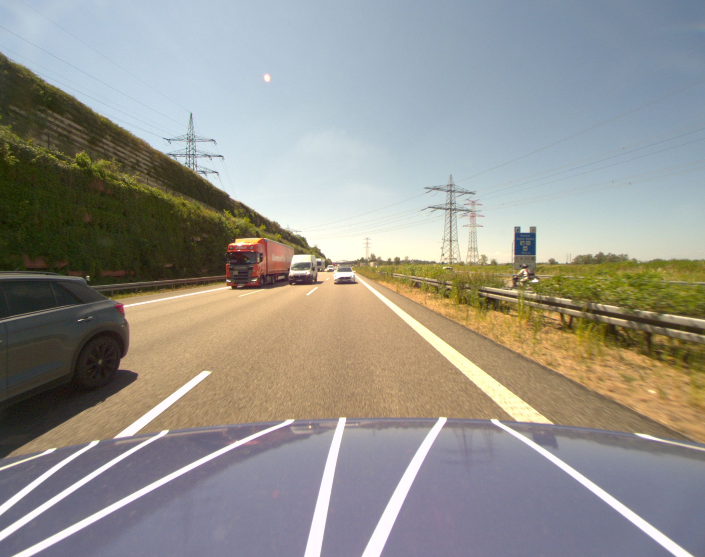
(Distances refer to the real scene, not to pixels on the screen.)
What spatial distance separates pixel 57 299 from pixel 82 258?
19909 millimetres

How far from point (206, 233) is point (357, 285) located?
903 inches

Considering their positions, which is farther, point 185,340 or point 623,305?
point 185,340

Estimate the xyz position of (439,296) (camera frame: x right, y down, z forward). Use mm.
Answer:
(3738, 757, 12937)

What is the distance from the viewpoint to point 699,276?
22.5m

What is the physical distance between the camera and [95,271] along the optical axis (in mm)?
18645

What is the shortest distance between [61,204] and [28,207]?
2.02 meters

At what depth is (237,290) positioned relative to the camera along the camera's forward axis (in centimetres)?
2195

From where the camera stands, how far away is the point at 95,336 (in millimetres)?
3760

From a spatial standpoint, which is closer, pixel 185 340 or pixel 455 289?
pixel 185 340

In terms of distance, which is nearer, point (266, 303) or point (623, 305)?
point (623, 305)

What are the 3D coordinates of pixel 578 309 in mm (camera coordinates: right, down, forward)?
(4692, 632, 6343)

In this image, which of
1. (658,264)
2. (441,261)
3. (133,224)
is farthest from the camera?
(441,261)

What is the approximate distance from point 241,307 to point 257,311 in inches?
69.3

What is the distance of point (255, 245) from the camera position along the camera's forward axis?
22301 millimetres

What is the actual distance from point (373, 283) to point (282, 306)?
558 inches

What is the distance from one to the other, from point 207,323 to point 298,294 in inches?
342

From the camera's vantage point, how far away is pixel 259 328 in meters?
8.04

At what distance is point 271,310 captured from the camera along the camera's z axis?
11463 millimetres

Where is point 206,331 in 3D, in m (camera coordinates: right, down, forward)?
(-3.94, 1.41, 7.88)

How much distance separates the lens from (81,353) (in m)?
3.50

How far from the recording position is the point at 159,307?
12.9m

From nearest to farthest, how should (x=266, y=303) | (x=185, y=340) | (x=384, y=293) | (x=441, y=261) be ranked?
(x=185, y=340), (x=266, y=303), (x=384, y=293), (x=441, y=261)
